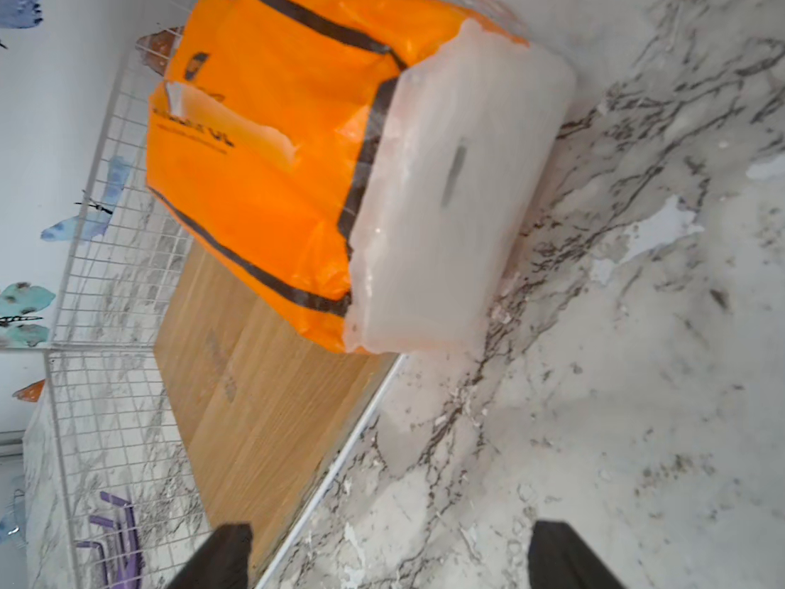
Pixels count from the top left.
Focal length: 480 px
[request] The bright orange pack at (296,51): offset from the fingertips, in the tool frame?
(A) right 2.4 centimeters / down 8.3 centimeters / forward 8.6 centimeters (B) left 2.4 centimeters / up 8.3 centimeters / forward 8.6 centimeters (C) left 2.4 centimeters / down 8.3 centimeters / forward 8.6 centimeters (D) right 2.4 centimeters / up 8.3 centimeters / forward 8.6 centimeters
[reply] B
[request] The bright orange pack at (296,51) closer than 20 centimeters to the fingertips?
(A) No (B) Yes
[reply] B
